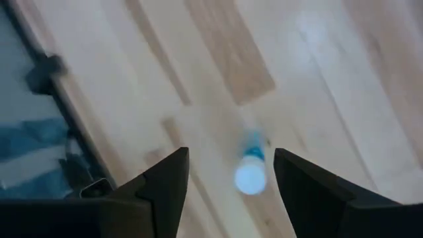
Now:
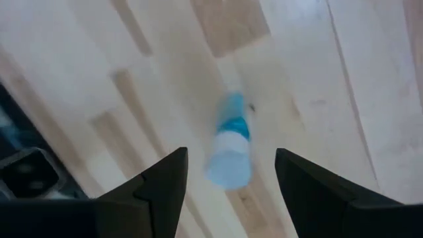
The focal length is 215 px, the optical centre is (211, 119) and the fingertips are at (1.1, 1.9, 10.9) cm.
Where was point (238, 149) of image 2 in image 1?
[256, 166]
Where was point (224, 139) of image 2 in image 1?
[245, 161]
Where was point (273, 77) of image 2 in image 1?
[283, 118]
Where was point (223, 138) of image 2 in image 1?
[244, 161]
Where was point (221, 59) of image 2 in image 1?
[242, 106]
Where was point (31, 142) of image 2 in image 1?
[99, 175]
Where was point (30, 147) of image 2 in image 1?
[100, 177]
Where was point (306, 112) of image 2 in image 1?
[310, 143]
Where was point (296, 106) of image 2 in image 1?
[302, 139]
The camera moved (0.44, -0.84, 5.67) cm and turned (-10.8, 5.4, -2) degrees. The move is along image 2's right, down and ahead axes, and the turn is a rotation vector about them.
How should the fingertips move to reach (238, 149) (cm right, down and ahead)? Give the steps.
Same point in image 1: (256, 166)
Lens distortion: small
Corrected for the turn = (256, 166) rotated by (10.8, -5.4, 2) degrees = (233, 125)
Shift in y = 125 - 149 = -24 px
Pixels from centre = 125 - 119 = 6 px
Depth = (focal length * move down - pixels from centre * move ahead) / shift = (215 * (-0.84) - 6 * 5.67) / (-24) = (-180.6 - 34.02) / (-24) = -214.62 / (-24) = 8.9 cm
Right of the camera = (x - centre x) * depth / focal length = (238 - 211) * 8.9 / 215 = 1.1 cm
Down from the camera = (y - centre y) * depth / focal length = (149 - 119) * 8.9 / 215 = 1.2 cm
From the fingertips = (right, down, depth) - fingertips = (1.1, 1.2, 8.9) - (1.1, 1.9, 10.9) = (0.0, -0.7, -2.0) cm
Between the fingers? maybe
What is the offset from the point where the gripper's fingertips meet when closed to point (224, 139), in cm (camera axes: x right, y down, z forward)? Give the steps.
Same point in image 1: (245, 161)
Lens distortion: small
Corrected for the turn = (245, 161) rotated by (10.8, -5.4, 2) degrees = (223, 120)
Shift in y = 120 - 139 = -19 px
Pixels from centre = 120 - 119 = 1 px
Depth = (focal length * move down - pixels from centre * move ahead) / shift = (215 * (-0.84) - 1 * 5.67) / (-19) = (-180.6 - 5.67) / (-19) = -186.27 / (-19) = 9.8 cm
Right of the camera = (x - centre x) * depth / focal length = (224 - 211) * 9.8 / 215 = 0.6 cm
Down from the camera = (y - centre y) * depth / focal length = (139 - 119) * 9.8 / 215 = 0.9 cm
From the fingertips = (right, down, depth) - fingertips = (0.6, 0.9, 9.8) - (1.1, 1.9, 10.9) = (-0.5, -1.0, -1.1) cm
Between the fingers? maybe
